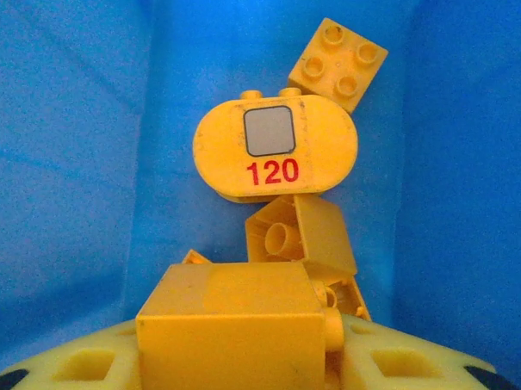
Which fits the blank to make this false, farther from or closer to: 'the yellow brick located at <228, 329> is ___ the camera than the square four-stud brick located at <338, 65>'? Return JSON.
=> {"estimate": "farther from"}
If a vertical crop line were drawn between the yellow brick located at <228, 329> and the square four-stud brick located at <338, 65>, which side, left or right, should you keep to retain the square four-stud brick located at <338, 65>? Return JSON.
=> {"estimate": "right"}
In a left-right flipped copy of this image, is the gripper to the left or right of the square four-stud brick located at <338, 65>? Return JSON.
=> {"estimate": "right"}
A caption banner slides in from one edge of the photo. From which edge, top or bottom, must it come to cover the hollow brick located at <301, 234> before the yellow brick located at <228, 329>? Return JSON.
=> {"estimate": "top"}
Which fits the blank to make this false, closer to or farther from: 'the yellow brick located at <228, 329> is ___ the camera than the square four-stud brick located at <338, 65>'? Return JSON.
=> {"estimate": "farther from"}
